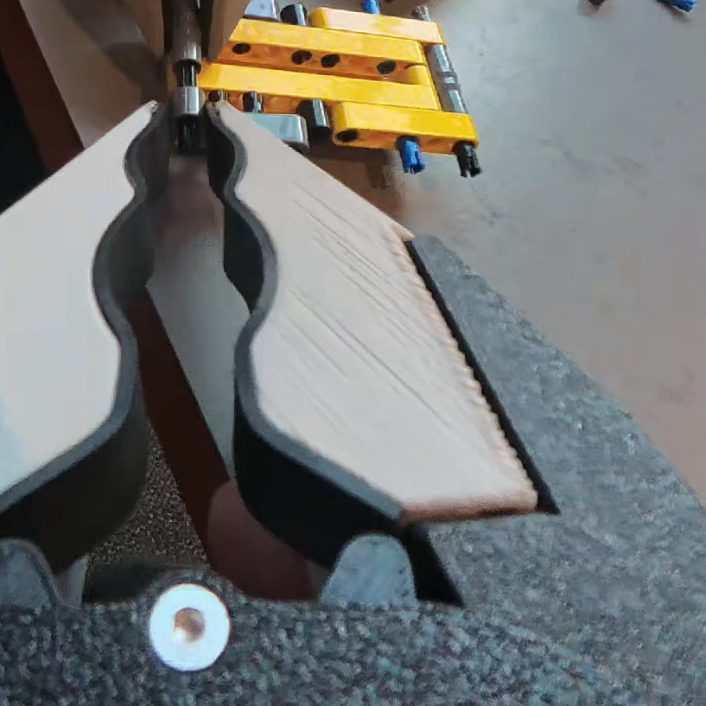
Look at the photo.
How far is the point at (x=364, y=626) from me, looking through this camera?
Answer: roughly 6.0 cm
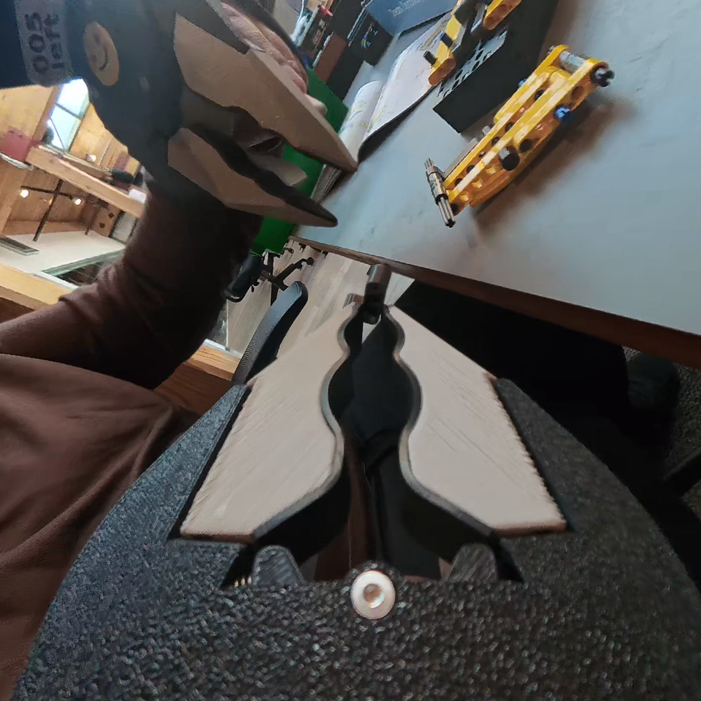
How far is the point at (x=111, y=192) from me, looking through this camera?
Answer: roughly 473.6 cm
